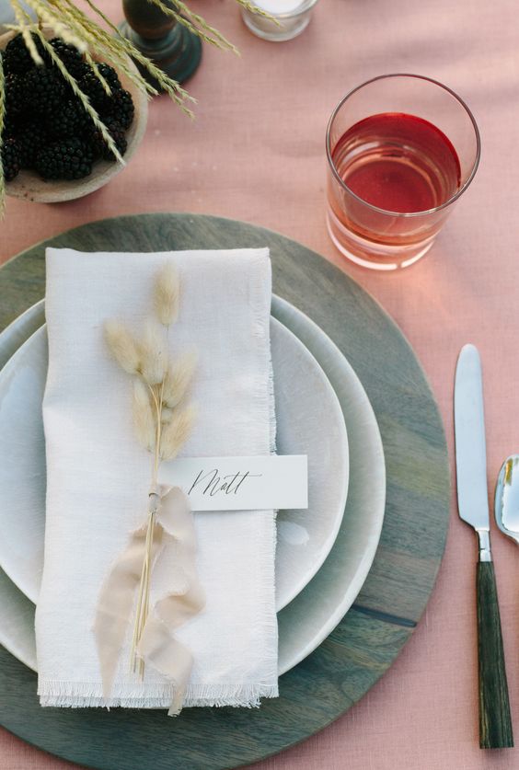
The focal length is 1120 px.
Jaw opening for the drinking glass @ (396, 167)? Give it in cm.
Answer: 8 cm.
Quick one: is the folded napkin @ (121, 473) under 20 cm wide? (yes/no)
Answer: Yes.
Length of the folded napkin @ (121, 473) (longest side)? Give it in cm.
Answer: 24 cm.
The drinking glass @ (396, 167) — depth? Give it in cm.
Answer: 65 cm.
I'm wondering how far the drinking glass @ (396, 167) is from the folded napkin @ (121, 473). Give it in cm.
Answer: 24 cm.
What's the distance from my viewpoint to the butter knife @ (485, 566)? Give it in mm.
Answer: 631 mm.
